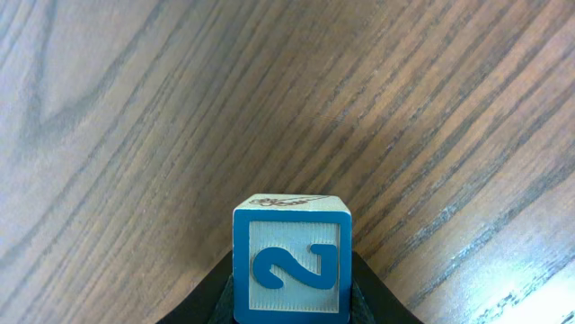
Length of the straight line joining the point at (249, 150) and the point at (306, 158)? I need it in cm.
roughly 2.3 cm
Tell me the distance between the camera and the point at (559, 190). I need it in cm.
roughly 8.1 cm
what depth is the point at (46, 76) at
I need it in cm.
roughly 15.1 cm
